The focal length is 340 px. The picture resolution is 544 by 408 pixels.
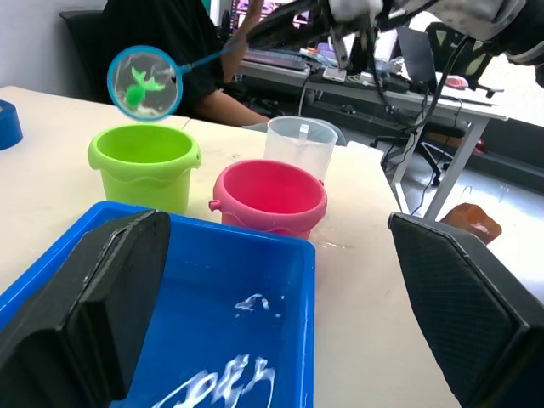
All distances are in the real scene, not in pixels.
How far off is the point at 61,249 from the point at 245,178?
7.27 inches

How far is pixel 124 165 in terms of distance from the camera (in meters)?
0.31

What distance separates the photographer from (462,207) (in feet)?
4.54

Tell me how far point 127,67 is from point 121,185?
0.401 ft

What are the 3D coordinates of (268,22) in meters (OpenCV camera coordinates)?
(-0.002, -0.169, 0.306)

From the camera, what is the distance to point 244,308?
0.920ft

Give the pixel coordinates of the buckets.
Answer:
[148,161]

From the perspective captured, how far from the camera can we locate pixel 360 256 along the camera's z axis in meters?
0.39

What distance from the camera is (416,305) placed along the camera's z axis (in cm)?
8.3

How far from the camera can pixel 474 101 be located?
1102mm

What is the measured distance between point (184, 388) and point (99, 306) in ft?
0.62

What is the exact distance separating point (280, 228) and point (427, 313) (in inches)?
8.21

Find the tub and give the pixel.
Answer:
(254, 280)

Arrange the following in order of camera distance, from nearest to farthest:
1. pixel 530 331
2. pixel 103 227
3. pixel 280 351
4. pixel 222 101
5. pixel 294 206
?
pixel 530 331 < pixel 103 227 < pixel 280 351 < pixel 294 206 < pixel 222 101

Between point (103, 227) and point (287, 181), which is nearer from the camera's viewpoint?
point (103, 227)

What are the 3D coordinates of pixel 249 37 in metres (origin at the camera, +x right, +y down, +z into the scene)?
(-0.021, -0.167, 0.329)

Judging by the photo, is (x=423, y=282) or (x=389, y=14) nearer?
(x=423, y=282)

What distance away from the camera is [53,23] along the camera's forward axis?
0.81 meters

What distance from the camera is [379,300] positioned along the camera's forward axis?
0.33 meters
